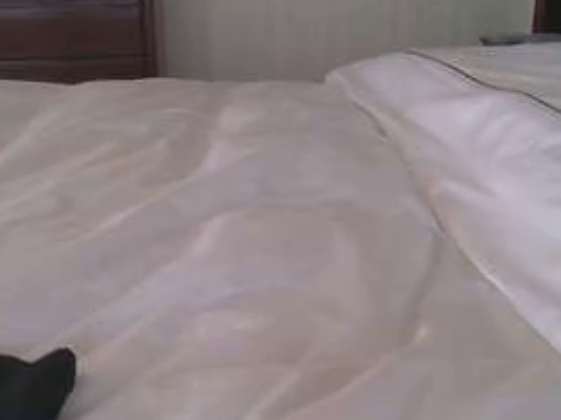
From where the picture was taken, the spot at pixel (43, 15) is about 299.4 cm away.
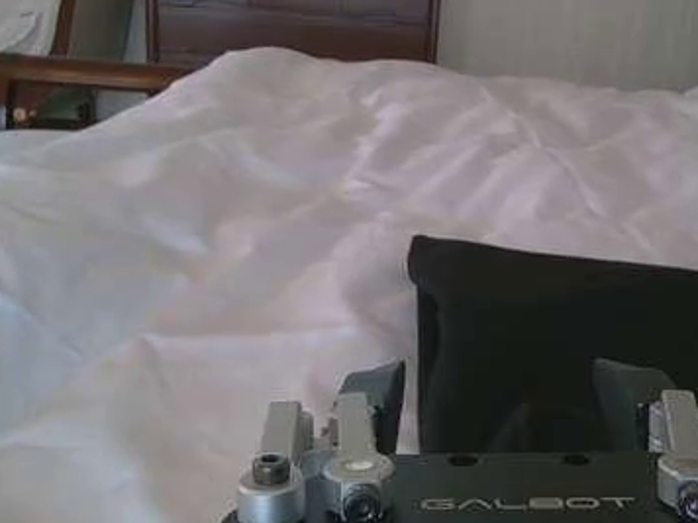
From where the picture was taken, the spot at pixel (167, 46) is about 312.2 cm away.
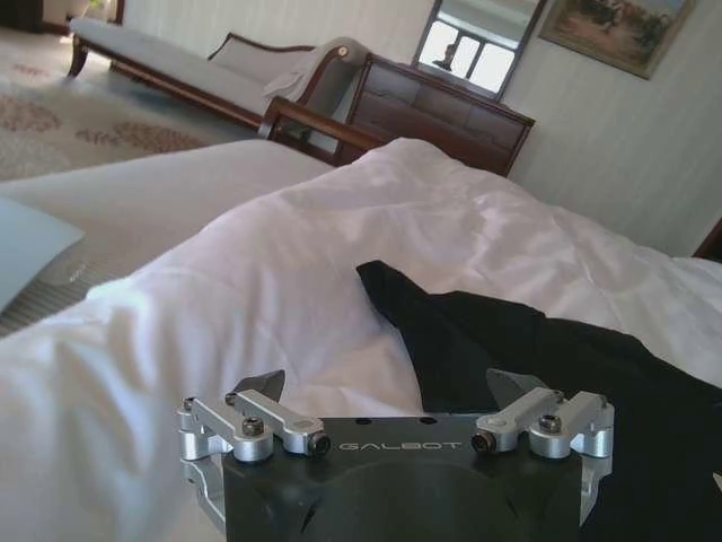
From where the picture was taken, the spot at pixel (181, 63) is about 291.9 cm away.
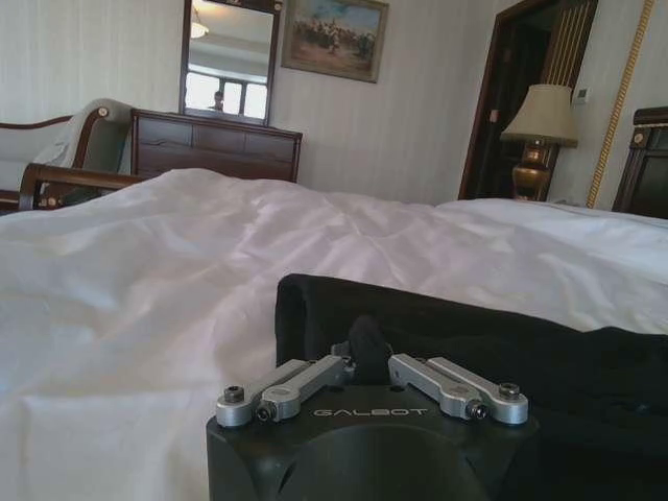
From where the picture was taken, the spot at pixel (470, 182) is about 366.2 cm away.
